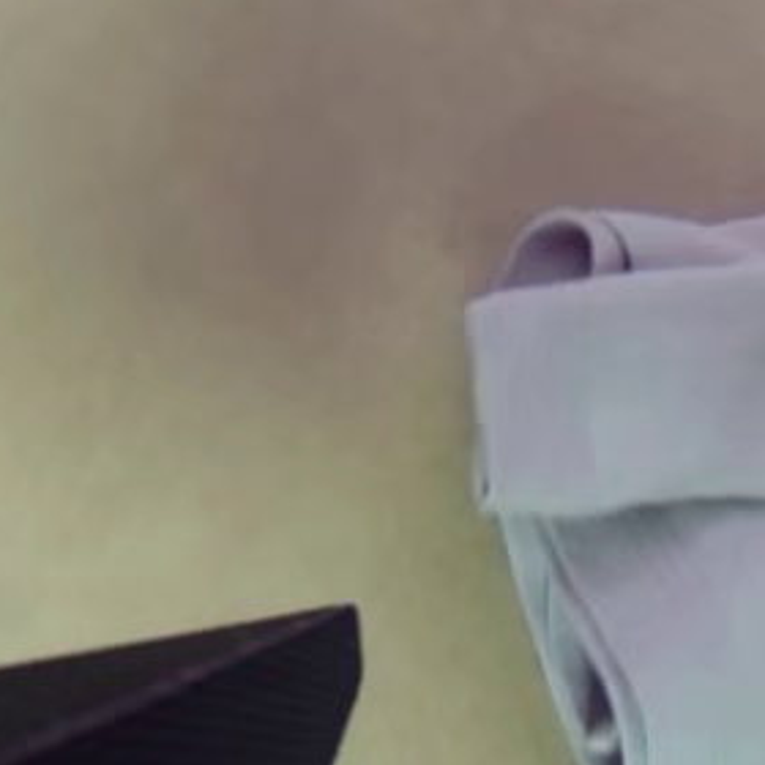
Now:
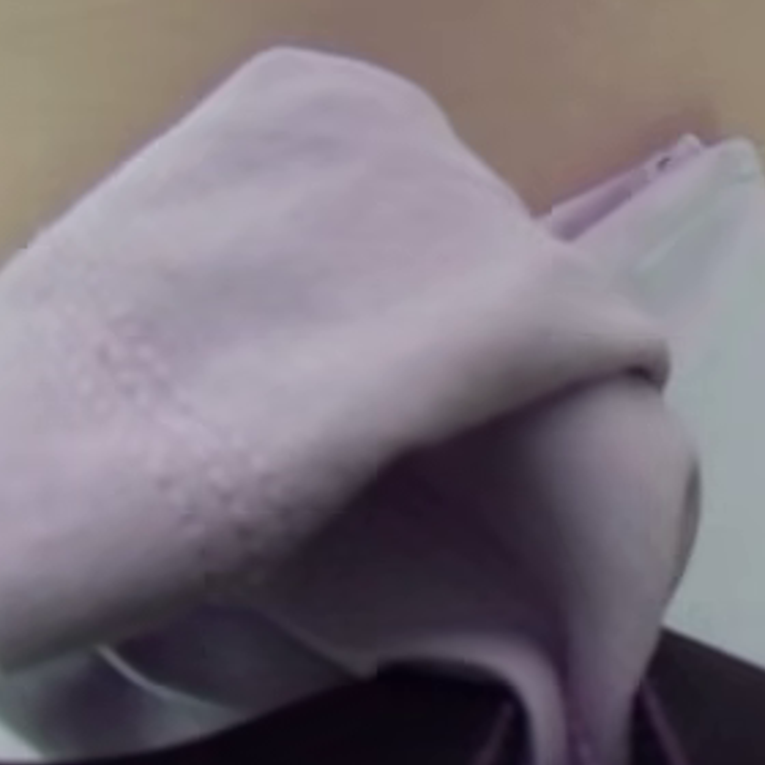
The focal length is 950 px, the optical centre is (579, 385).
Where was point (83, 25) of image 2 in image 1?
out of view
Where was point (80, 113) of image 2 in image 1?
out of view
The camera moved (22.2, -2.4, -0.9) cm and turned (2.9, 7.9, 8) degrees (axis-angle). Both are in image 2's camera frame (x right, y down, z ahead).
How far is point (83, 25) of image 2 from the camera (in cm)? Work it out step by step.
Same point in image 1: out of view, so can't triangulate
Estimated depth ≈ 28.6 cm
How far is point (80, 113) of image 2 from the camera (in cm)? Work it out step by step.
Same point in image 1: out of view, so can't triangulate
Estimated depth ≈ 27.8 cm
